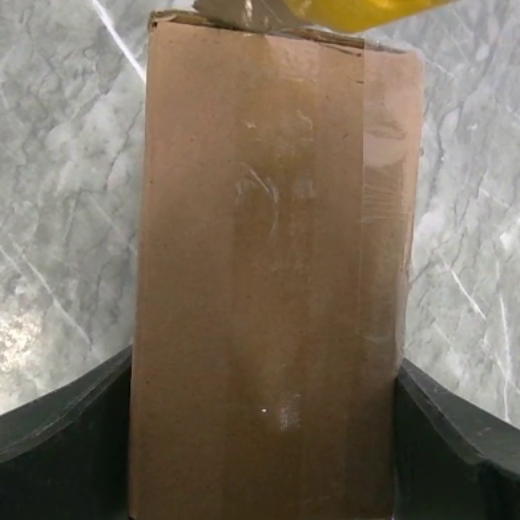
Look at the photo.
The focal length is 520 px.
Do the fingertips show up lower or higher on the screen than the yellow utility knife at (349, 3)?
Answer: Lower
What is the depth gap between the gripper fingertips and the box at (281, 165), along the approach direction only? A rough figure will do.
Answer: 0.01 m
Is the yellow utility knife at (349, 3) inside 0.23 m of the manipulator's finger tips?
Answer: Yes
